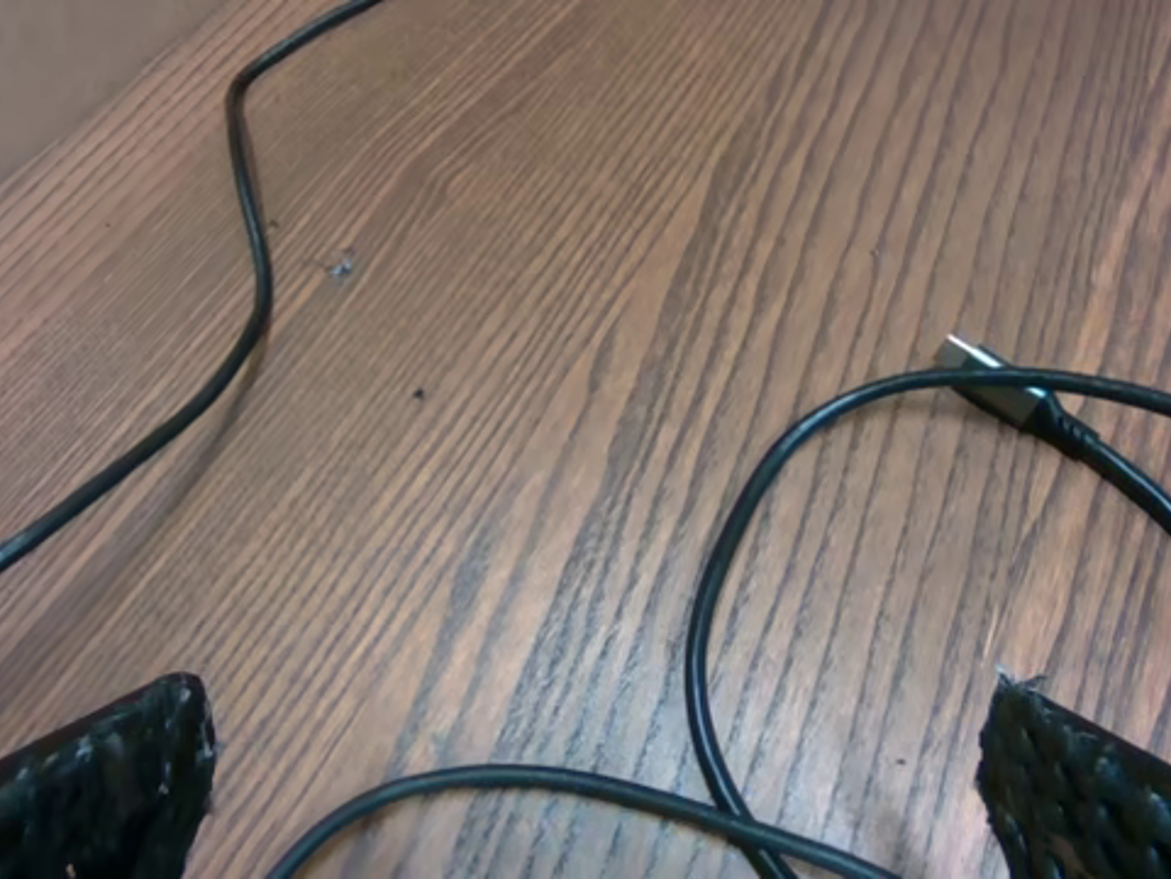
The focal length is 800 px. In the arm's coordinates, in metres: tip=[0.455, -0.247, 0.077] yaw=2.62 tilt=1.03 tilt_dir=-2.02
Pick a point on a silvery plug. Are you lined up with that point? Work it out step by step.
Silvery plug: at (967, 362)
Spot straight below the gripper: (651, 813)
Gap right in the image ≈ 0.084 m
Gap up in the image ≈ 0.103 m
Image right, in the arm's axes = (cos(yaw), sin(yaw)) = (cos(2.62), sin(2.62)) = (-0.867, 0.498)
Image up, in the arm's axes = (-sin(yaw), cos(yaw)) = (-0.498, -0.867)
Move = gap right × image right + gap up × image up = 0.084 × (-0.867, 0.498) + 0.103 × (-0.498, -0.867) = (-0.124, -0.047) m
Goal = tip + move = (0.455, -0.247) + (-0.124, -0.047) = (0.331, -0.294) m
Distance to move = √((-0.124)² + (-0.047)²) = 0.133 m
Lined up (within 0.02 m)? 0.133 ≥ 0.02, so no
